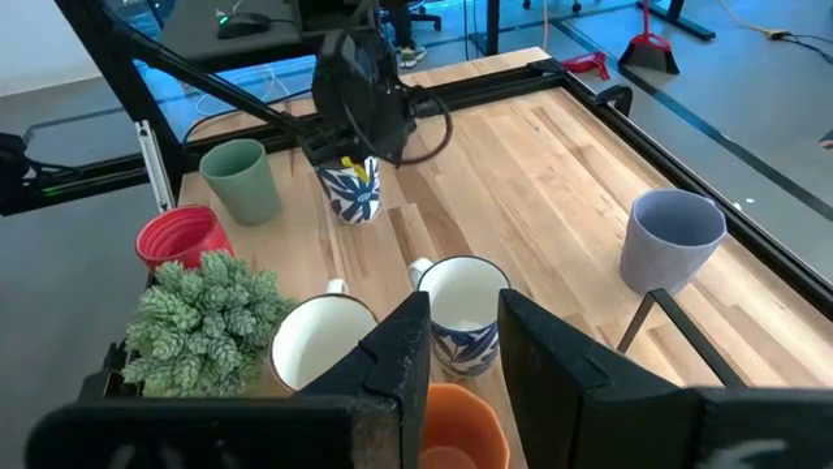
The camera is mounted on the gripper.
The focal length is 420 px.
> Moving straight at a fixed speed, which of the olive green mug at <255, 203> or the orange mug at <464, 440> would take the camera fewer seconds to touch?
the orange mug
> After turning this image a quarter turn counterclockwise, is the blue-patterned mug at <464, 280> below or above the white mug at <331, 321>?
above
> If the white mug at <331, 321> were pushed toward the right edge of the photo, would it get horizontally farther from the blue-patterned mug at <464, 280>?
no
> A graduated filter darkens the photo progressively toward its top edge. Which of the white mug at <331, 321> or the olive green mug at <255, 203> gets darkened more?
the olive green mug
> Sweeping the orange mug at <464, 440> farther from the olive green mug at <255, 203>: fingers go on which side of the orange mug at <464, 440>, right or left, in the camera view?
left
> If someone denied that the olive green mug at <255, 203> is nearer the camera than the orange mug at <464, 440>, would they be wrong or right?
right
